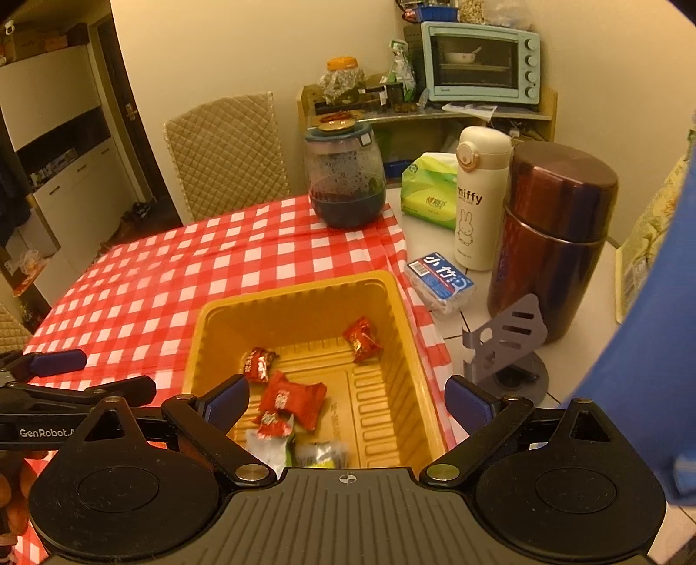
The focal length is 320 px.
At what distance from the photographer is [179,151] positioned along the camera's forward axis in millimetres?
1002

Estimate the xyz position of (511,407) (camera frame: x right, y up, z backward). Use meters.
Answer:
(0.047, -0.031, -0.081)

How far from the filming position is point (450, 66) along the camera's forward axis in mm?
837

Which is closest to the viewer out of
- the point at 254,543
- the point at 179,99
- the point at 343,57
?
the point at 254,543

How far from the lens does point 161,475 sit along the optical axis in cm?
5.0

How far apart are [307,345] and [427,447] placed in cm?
19.4

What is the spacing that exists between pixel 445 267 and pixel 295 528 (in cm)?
37.3

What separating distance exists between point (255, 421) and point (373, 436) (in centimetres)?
11.1

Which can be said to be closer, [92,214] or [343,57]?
[343,57]

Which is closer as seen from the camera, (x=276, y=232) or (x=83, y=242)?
(x=276, y=232)

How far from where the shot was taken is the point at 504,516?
0.041 meters

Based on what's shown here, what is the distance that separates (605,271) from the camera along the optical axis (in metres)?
0.379

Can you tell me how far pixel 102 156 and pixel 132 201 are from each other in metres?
0.612

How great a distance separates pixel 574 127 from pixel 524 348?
3.388 ft

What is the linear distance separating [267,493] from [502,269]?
0.329 metres

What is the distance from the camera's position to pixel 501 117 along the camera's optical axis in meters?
0.954

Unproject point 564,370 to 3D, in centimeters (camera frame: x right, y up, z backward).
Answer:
(23.6, -7.6, -28.9)

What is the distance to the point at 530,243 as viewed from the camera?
0.260 m

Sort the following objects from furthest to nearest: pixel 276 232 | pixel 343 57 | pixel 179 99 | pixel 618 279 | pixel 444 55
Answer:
pixel 179 99 > pixel 343 57 > pixel 444 55 > pixel 276 232 > pixel 618 279

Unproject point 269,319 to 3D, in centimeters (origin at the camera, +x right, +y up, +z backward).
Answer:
(-8.4, -2.1, -34.8)

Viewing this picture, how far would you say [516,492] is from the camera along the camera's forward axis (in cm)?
4.7

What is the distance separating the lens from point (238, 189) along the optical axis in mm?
1140

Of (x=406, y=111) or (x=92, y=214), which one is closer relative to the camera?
(x=406, y=111)
